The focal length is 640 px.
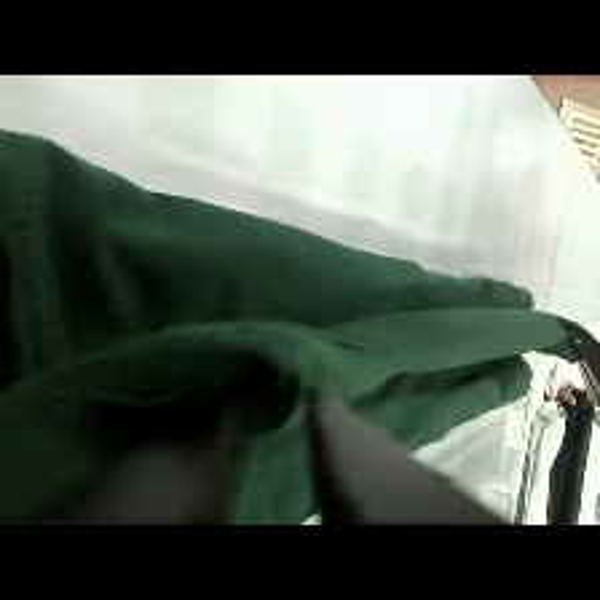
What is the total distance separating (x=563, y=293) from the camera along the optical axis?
1.017 metres

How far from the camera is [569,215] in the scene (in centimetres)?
95.9

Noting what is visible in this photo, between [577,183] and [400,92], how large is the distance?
68.3 cm

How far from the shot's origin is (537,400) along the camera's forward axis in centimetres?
98.5

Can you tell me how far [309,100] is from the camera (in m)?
0.319

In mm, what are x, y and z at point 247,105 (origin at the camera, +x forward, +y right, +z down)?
(280, -14, -89)

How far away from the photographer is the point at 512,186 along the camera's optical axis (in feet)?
2.177

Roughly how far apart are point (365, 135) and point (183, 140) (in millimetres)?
156

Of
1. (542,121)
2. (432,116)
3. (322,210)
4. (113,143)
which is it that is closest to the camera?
(113,143)

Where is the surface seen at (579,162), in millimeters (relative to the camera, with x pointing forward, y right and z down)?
(959, 448, -221)

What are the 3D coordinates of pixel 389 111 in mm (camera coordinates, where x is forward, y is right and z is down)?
(395, 68, -122)

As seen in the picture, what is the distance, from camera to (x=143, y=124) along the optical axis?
0.232 m

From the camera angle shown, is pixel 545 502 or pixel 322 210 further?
pixel 545 502

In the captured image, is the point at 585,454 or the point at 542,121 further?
the point at 585,454

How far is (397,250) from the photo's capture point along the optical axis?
44.2cm

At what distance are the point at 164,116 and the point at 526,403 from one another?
0.807 m

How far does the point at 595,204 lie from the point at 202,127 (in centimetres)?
107.2

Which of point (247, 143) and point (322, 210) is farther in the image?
point (322, 210)

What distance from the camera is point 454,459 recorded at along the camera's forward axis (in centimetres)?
64.7

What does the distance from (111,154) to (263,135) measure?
92mm

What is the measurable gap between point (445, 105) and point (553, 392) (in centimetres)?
75.4

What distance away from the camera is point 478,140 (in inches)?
21.50

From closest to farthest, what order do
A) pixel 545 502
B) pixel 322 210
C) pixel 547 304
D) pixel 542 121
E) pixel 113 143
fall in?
pixel 113 143 → pixel 322 210 → pixel 542 121 → pixel 547 304 → pixel 545 502
